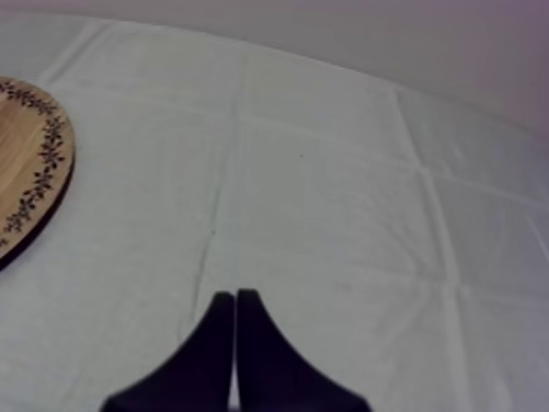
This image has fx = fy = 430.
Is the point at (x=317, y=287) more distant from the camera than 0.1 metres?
yep
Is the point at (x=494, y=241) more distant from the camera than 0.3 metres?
yep
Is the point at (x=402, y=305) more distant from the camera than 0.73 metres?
nope
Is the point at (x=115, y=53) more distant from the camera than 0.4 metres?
yep
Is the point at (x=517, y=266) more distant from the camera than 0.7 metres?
nope
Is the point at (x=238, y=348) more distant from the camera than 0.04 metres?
yep
